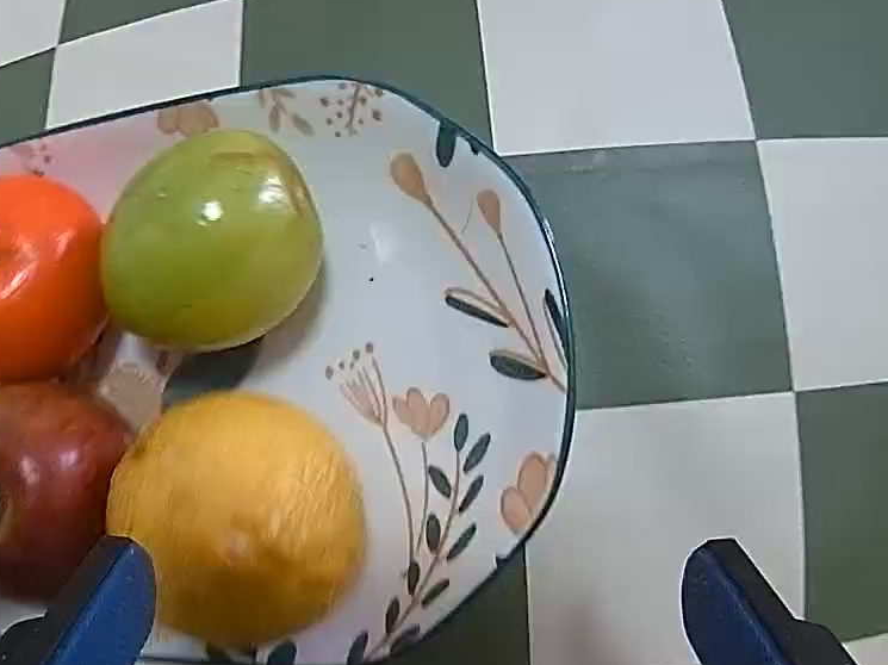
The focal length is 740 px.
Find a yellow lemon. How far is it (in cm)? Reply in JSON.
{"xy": [238, 496], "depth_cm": 14.2}
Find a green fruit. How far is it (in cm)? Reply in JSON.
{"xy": [212, 249], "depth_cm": 16.4}
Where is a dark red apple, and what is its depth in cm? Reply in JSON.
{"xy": [19, 470], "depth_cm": 15.7}
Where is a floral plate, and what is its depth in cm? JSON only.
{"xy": [430, 346], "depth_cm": 19.8}
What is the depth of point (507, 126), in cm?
21.2
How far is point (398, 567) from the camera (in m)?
0.186
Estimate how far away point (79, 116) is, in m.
0.240
